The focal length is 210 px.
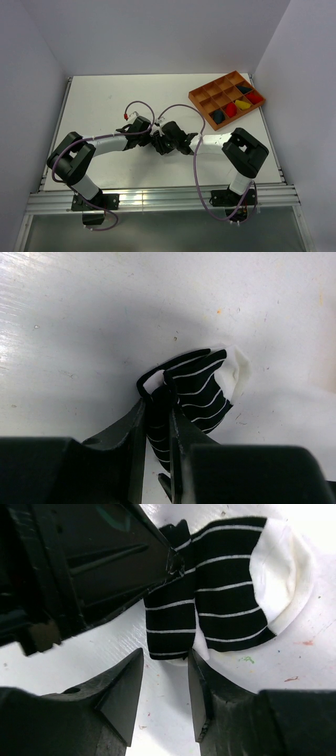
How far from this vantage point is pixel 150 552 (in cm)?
10.6

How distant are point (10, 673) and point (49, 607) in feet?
0.68

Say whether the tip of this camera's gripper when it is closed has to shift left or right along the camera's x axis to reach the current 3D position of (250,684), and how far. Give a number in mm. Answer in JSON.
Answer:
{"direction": "right", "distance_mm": 63}

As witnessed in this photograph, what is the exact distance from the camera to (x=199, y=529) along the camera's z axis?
0.475 ft

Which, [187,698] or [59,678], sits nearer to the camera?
[187,698]

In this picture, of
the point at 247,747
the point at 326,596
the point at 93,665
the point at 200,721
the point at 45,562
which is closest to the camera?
the point at 247,747

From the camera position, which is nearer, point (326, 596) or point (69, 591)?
point (69, 591)

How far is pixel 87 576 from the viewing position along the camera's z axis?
81 millimetres

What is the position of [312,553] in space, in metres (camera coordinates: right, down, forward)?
(0.088, -0.047, 0.127)

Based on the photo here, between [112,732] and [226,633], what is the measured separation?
8.7 centimetres

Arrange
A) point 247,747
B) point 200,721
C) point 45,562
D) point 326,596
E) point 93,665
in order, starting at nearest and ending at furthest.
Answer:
1. point 247,747
2. point 45,562
3. point 200,721
4. point 326,596
5. point 93,665

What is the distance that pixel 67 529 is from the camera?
7.2 centimetres

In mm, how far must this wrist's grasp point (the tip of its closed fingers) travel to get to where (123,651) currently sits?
44

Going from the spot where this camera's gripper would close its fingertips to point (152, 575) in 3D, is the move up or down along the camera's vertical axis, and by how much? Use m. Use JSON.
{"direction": "up", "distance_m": 0.047}

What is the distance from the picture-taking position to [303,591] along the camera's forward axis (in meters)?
0.13

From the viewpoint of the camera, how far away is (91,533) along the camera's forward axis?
0.08 meters

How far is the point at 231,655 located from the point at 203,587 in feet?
0.17

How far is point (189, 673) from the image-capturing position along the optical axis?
0.14 meters

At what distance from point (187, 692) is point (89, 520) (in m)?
0.13

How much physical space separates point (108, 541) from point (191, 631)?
0.243ft

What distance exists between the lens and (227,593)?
127 mm

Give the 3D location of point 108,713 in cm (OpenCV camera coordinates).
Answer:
(-2.3, 3.1, 7.5)

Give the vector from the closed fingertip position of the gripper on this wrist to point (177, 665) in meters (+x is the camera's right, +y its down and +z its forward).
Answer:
(0.009, 0.010, 0.014)

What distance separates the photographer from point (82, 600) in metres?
0.08

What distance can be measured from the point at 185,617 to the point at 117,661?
0.08 meters

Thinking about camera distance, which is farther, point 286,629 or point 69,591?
point 286,629

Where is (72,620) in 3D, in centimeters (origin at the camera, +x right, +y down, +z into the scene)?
(-3.6, -0.3, 7.4)
